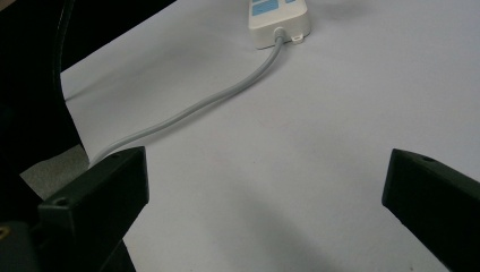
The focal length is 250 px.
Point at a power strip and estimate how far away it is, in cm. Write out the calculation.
Location: (274, 14)
Opposite edges: (249, 24), (309, 24)
Apparent span = 309 − 249 = 60 px
Real span ≈ 6.9 cm
Distance from the camera = focal length × real span ÷ apparent span = 250 × 6.9 ÷ 60 = 28.8 cm
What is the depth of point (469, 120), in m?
0.161
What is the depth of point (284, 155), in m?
0.193
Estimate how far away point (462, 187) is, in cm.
6.2
